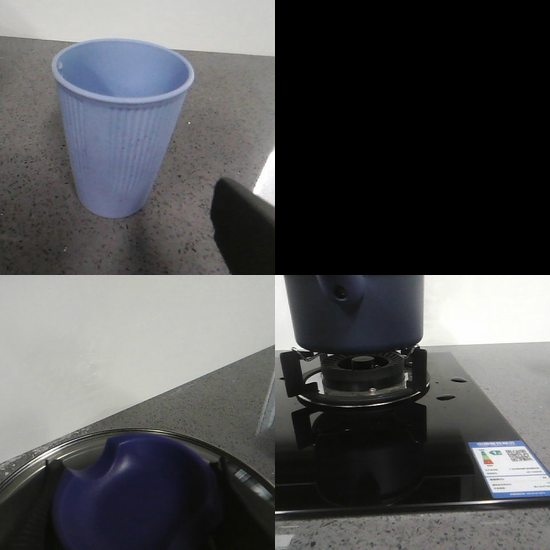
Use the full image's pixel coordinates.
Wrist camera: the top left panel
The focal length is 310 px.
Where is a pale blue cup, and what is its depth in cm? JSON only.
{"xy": [122, 126], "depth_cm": 15.6}
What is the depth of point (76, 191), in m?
0.23
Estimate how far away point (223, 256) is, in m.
0.10
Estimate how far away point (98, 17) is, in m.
0.46
